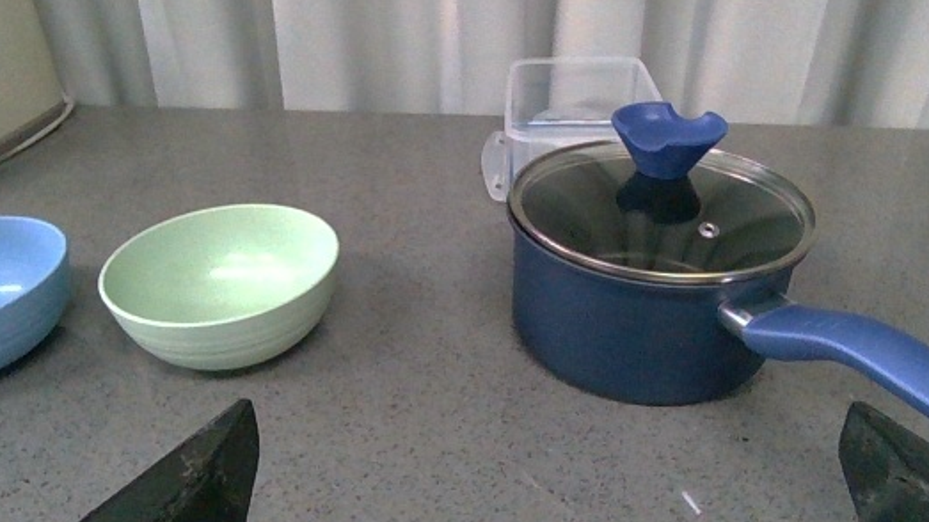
(1) Should a rope on the green bowl at [219, 284] be pulled leftwards to centre it in the frame?
Solution: No.
(2) Which image half, left or right, should the arm drop a lid in so it is on the other side from the long handle?
Solution: Left.
